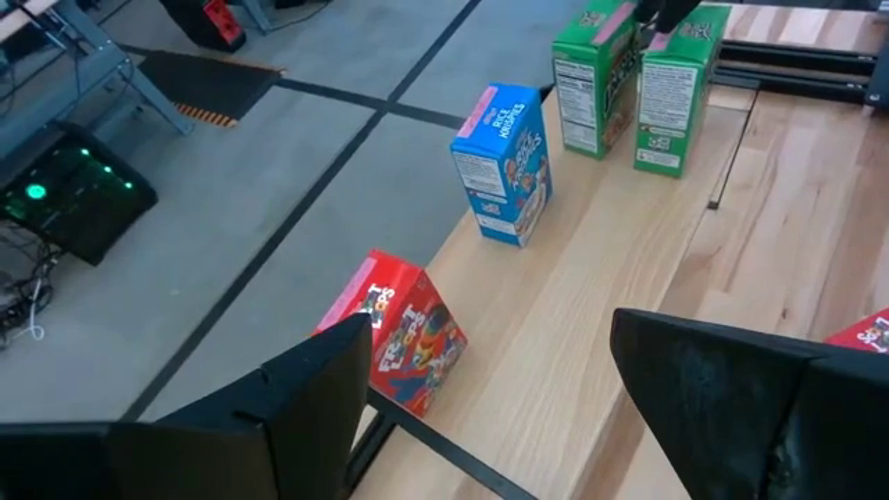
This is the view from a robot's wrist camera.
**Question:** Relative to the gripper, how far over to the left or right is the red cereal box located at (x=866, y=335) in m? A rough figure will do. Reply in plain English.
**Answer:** 0.29 m right, roughly.

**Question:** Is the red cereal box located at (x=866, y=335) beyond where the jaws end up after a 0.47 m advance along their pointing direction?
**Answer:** No.

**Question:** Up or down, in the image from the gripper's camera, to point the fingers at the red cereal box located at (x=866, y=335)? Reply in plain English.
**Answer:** Down.

